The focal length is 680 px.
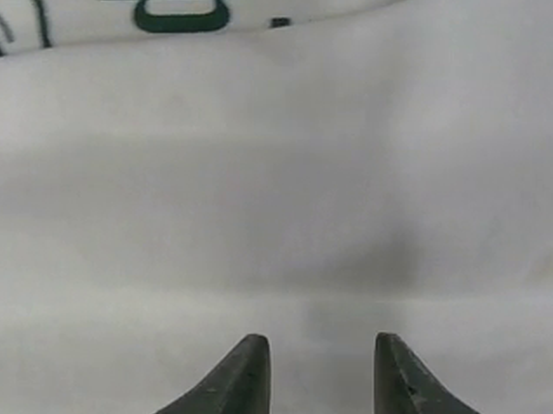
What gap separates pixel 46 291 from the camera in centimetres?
16.2

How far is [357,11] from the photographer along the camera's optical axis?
0.15 m

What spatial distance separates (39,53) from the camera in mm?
153

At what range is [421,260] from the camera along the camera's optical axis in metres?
0.16

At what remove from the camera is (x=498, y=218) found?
156 mm

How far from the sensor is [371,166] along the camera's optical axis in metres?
0.16

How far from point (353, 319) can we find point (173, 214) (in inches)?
1.97

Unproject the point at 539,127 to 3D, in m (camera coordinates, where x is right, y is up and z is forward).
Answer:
(0.060, 0.018, 0.151)

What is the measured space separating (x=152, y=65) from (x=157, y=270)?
0.04 meters

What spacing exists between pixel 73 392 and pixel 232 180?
0.06m

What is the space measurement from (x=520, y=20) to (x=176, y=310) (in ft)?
0.33

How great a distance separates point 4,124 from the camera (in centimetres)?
15.7

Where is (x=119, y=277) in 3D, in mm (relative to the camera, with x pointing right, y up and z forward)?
(-36, -16, 159)

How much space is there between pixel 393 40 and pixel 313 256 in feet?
0.17

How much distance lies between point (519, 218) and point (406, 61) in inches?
1.75

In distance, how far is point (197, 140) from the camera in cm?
15.3

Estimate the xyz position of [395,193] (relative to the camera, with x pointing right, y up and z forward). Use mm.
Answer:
(28, 3, 158)

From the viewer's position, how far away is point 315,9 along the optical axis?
15.3 centimetres
